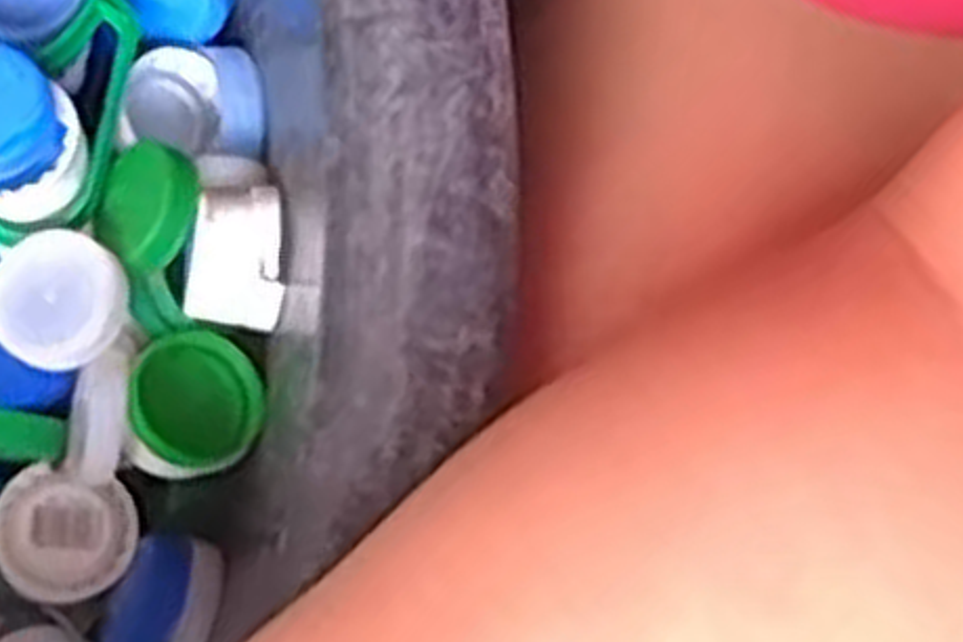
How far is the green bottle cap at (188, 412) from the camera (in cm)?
36.6
